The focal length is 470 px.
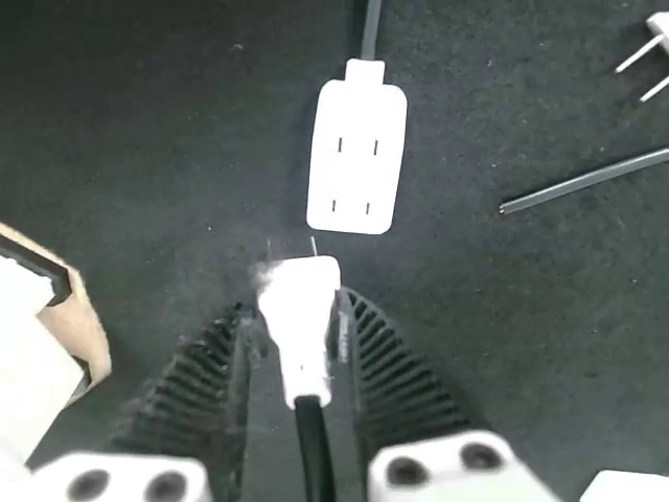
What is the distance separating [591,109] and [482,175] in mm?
42

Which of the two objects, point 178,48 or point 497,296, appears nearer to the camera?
point 178,48

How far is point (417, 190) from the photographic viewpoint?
7.14 inches

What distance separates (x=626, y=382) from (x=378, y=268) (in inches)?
5.31

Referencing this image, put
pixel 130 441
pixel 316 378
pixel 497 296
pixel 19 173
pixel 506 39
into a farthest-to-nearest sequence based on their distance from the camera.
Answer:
pixel 497 296, pixel 19 173, pixel 506 39, pixel 316 378, pixel 130 441

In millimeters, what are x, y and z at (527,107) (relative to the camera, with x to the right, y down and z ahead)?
(69, -48, 166)

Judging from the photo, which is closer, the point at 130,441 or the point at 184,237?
the point at 130,441

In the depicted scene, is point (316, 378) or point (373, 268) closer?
point (316, 378)

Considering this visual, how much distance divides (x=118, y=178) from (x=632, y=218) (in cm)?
19.9

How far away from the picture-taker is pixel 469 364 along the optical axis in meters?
0.222

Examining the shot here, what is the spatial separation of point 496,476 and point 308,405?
50 millimetres

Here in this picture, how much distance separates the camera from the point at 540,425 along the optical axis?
24.0cm

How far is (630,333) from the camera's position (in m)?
0.212

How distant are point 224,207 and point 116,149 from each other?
1.72 inches

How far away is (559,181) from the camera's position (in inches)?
7.03

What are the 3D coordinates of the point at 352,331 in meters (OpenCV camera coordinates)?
(0.006, 0.020, 0.112)

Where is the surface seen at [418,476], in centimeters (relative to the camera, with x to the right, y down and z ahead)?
(1.4, 3.7, 7.6)

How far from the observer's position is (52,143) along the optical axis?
174mm

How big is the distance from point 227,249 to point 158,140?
49 millimetres

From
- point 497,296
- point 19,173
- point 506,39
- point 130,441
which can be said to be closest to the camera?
point 130,441

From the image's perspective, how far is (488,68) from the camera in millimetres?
160

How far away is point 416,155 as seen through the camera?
0.573ft

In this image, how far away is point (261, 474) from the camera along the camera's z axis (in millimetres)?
258
